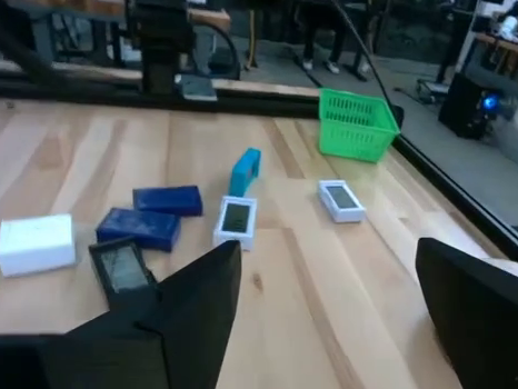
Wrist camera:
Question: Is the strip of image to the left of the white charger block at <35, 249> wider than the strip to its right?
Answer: no

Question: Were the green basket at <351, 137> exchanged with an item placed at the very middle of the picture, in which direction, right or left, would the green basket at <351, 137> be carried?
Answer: left

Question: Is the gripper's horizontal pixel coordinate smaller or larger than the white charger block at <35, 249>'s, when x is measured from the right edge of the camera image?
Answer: smaller

